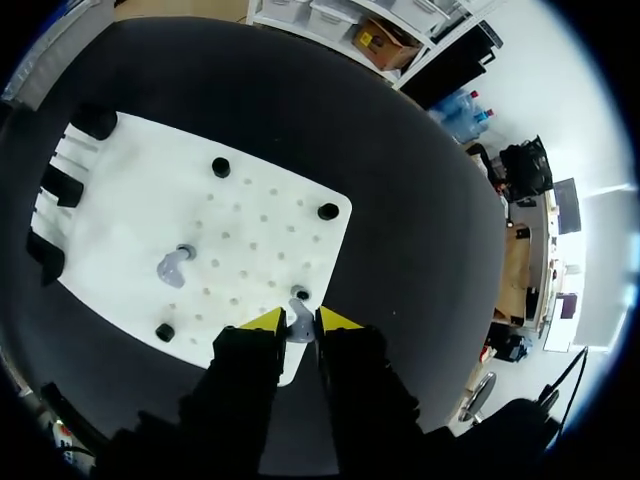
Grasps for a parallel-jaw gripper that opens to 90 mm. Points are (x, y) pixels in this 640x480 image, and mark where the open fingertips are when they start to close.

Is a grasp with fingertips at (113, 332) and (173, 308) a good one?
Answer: No

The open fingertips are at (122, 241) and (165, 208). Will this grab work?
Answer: No

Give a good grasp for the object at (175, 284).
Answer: [[154, 262], [208, 265]]

